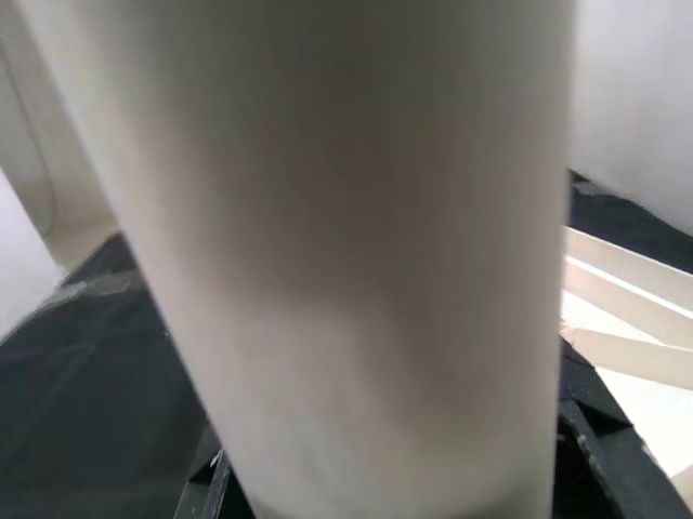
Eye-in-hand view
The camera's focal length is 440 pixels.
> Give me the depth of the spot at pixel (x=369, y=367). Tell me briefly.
The spot at pixel (x=369, y=367) sits about 5.4 cm away.
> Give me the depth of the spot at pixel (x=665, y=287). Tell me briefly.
The spot at pixel (x=665, y=287) sits about 39.7 cm away.
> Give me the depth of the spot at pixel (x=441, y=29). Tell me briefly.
The spot at pixel (x=441, y=29) sits about 4.1 cm away.
